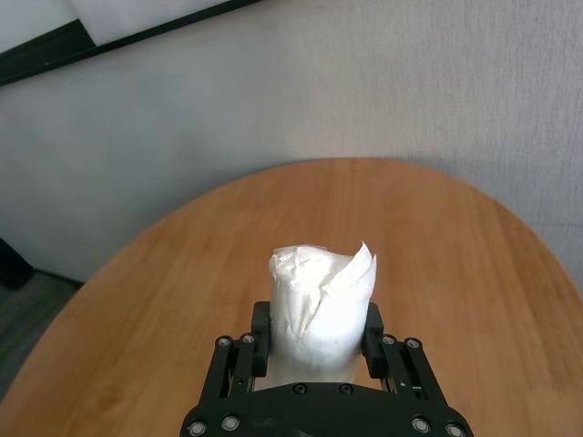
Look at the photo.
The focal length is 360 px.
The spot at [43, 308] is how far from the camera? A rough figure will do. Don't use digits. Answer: one hundred eighty-nine centimetres
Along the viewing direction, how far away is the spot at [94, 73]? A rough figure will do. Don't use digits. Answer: sixty-eight centimetres
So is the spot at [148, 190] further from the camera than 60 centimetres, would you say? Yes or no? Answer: yes
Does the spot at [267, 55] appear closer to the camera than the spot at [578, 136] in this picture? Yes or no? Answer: no
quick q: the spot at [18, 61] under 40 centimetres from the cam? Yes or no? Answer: no
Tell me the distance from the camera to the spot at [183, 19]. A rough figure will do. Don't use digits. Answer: forty-eight centimetres
